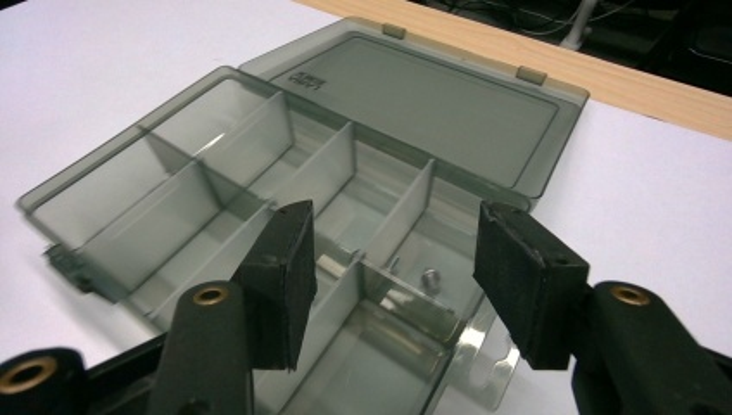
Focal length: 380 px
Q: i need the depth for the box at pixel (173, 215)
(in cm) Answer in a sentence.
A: The camera sees the box at pixel (173, 215) at a depth of 18.6 cm.
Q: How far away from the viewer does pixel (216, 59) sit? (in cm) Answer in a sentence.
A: From the lens, pixel (216, 59) is about 30.9 cm away.
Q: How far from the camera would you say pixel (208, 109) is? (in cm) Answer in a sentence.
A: Looking through the camera, pixel (208, 109) is about 23.0 cm away.
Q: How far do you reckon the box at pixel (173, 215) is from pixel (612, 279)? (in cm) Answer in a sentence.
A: Going straight from the box at pixel (173, 215) to pixel (612, 279) covers 22.1 cm.
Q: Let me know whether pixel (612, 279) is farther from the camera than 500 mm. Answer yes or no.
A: No
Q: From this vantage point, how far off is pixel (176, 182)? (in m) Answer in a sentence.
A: The distance from the camera to pixel (176, 182) is 0.179 m.
